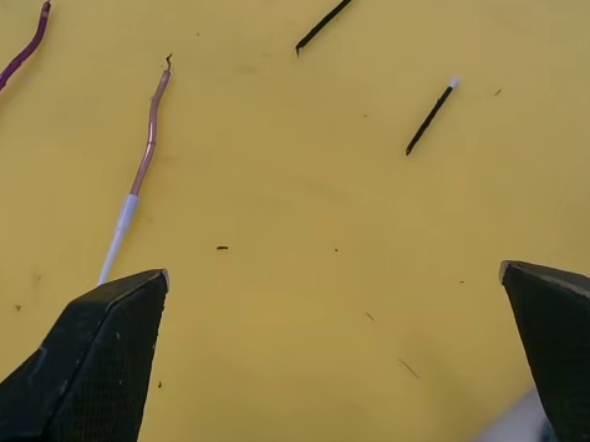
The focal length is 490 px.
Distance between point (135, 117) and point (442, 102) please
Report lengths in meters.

Approximately 0.147 meters.

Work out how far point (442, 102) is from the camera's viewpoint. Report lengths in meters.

About 0.245 meters from the camera.

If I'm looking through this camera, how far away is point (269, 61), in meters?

Roughly 0.237 meters from the viewpoint.

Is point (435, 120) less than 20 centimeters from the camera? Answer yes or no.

No.

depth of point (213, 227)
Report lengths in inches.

About 7.5 inches.

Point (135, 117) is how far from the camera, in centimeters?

20.8 centimeters from the camera.

